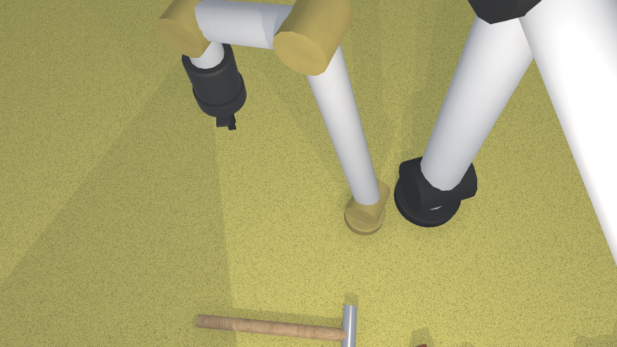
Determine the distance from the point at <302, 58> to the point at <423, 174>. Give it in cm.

42.3 centimetres.

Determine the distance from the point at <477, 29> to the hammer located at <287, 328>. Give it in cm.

61.4 centimetres.

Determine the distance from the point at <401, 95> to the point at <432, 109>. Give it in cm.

8.2 centimetres.

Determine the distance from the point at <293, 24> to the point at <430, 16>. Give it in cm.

84.5 centimetres.

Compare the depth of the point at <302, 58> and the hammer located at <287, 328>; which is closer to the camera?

The point at <302, 58>.

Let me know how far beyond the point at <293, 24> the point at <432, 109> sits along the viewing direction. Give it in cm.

59.7 centimetres.

